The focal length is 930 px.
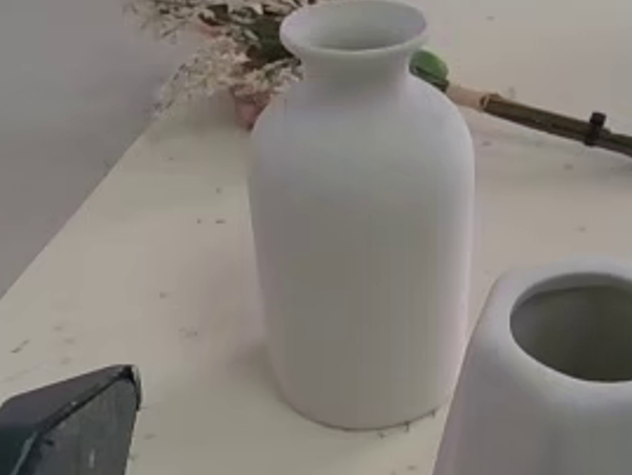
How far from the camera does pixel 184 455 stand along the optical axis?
0.326 m

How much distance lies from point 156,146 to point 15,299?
14.7 centimetres

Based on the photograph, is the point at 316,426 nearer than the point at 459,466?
No

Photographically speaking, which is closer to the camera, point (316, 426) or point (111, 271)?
point (316, 426)

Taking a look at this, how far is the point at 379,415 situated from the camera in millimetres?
325

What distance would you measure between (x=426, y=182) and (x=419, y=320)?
51 millimetres

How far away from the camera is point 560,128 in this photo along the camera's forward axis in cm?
48.9

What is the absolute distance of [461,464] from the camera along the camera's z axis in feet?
0.526

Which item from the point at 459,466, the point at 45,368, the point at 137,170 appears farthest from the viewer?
the point at 137,170

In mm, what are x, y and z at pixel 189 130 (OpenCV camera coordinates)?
(-72, -60, 543)

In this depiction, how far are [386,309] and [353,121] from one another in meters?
0.063

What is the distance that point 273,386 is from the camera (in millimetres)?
352

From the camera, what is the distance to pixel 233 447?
1.075ft

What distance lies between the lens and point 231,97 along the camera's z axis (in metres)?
0.575

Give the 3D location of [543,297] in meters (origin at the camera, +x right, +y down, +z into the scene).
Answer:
(0.041, 0.011, 0.164)

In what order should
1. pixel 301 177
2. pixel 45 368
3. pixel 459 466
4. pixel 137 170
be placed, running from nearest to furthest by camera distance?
pixel 459 466 → pixel 301 177 → pixel 45 368 → pixel 137 170

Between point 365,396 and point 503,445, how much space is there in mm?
172

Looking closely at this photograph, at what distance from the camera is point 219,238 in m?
0.446

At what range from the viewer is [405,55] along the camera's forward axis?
0.279 meters

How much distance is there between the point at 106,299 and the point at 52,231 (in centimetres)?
7.1

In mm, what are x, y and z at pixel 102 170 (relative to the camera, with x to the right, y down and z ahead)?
(-115, -35, 509)

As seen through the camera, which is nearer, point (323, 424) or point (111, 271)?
point (323, 424)

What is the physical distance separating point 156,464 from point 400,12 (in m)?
0.174
